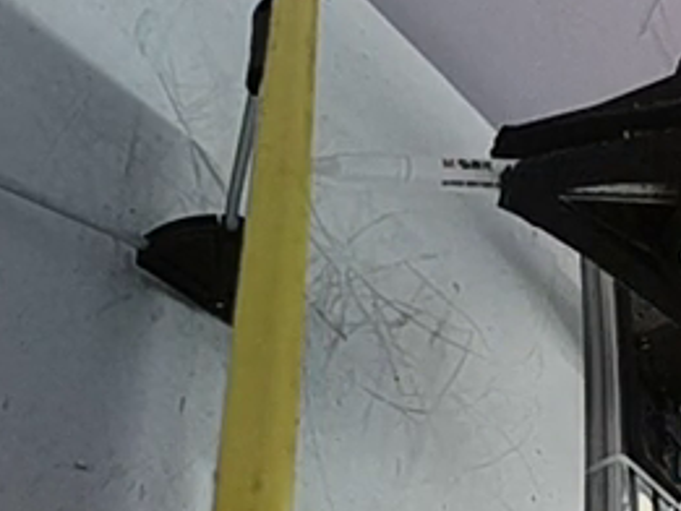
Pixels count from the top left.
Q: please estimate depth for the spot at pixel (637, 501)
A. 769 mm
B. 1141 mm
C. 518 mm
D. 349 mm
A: C
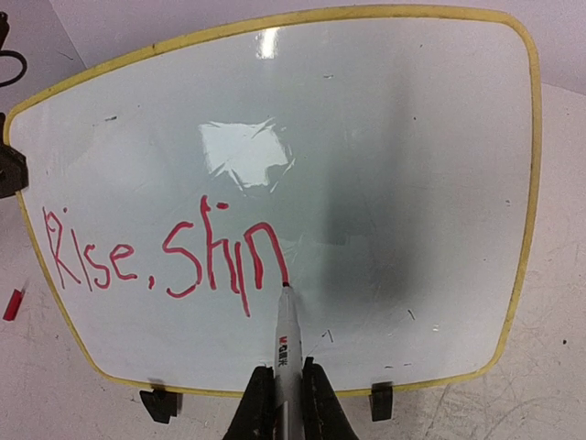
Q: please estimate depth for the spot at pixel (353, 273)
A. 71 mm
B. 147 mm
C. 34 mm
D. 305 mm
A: B
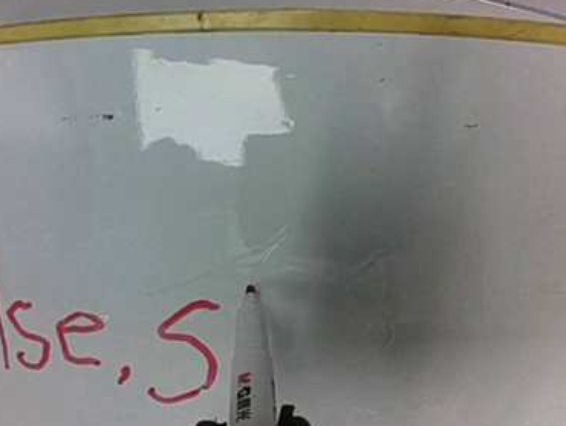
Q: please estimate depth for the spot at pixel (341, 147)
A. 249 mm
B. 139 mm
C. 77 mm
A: B
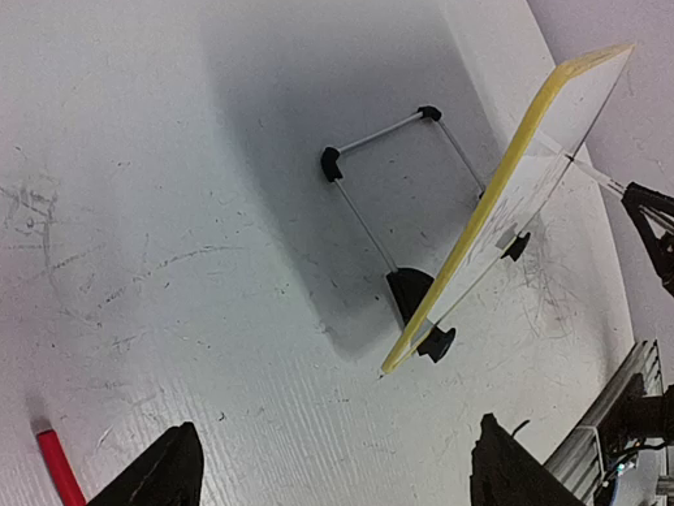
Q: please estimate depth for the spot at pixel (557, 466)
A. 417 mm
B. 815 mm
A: A
